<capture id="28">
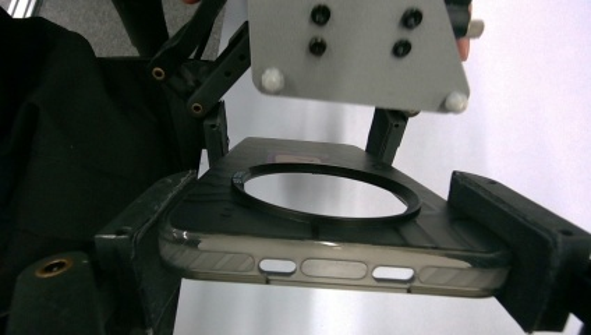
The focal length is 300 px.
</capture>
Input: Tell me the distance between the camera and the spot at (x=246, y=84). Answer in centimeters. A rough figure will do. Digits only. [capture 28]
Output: 27
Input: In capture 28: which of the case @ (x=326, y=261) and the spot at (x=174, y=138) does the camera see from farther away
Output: spot at (x=174, y=138)
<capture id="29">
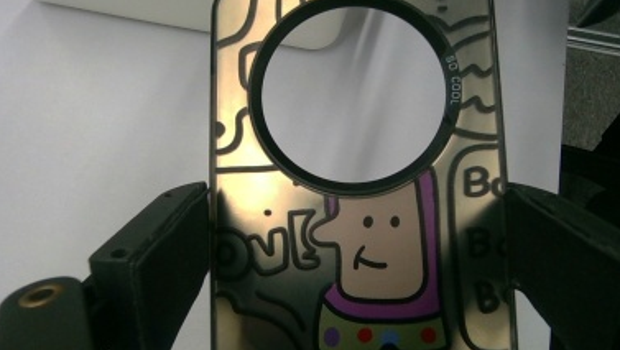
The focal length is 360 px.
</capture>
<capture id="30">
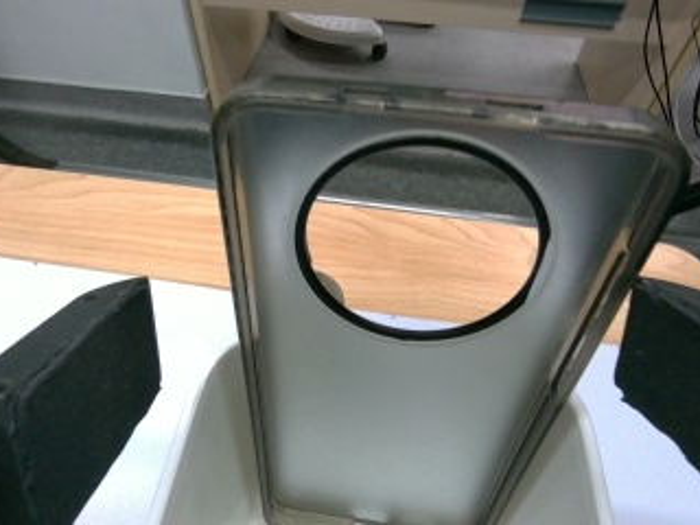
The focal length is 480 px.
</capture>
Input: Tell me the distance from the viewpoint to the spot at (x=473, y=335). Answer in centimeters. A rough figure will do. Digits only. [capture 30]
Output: 11
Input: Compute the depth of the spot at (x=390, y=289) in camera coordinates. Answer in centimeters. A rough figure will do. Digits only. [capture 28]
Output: 7
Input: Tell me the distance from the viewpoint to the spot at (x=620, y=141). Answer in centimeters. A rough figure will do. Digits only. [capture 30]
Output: 8
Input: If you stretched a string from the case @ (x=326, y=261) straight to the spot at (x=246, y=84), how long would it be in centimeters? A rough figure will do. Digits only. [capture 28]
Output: 23
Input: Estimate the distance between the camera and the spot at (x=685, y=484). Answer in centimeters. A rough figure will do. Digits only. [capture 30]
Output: 20
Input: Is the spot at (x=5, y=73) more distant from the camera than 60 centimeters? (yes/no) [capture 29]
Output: no
